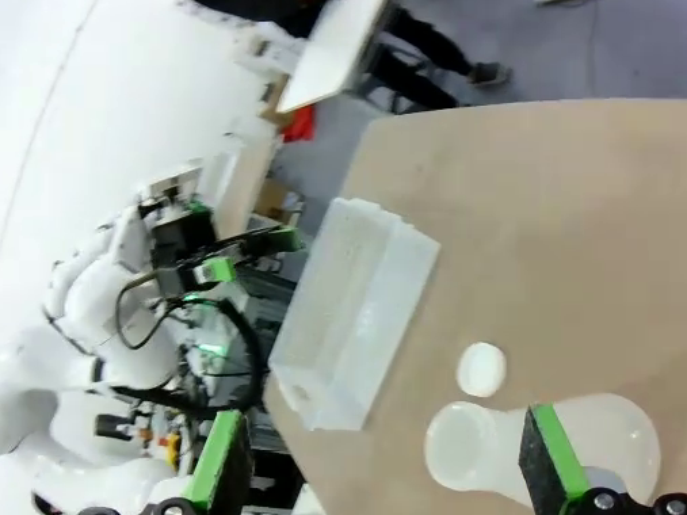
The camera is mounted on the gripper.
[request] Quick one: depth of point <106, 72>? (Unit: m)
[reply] 3.872
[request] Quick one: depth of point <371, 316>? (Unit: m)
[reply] 0.581
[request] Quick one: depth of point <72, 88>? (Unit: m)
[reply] 3.794
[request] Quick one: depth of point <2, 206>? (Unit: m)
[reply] 3.770
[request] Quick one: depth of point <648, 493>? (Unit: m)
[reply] 0.265
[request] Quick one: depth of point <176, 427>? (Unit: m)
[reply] 2.010
